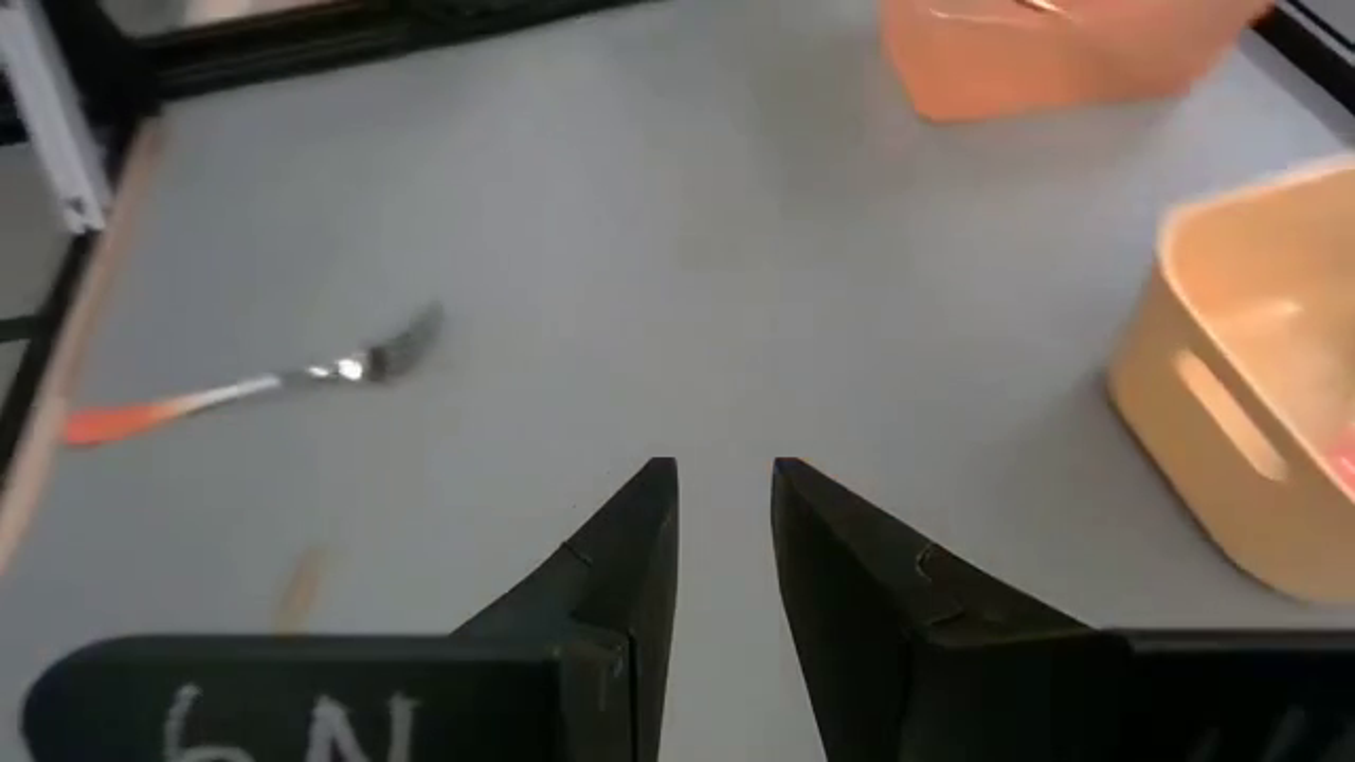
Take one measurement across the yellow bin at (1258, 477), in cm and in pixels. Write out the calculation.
Physical size ≈ 13.5 cm
Edges: (1232, 193), (1232, 559)
Size in pixels = 559 − 193 = 366 px
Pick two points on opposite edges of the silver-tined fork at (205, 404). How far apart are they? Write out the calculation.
Physical size ≈ 18.5 cm
Edges: (77, 444), (435, 335)
Size in pixels = √((435 − 77)² + (444 − 335)²) = 374 px
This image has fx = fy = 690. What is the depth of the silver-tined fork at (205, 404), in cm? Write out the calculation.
Depth = focal length × physical size / size in pixels = 690 × 18.5 / 374 = 34.1 cm
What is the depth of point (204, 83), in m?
0.498
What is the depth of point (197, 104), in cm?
49.5
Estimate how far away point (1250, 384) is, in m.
0.209
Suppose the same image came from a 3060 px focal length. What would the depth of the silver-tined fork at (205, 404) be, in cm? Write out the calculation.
Depth = focal length × physical size / size in pixels = 3060 × 18.5 / 374 = 151.4 cm
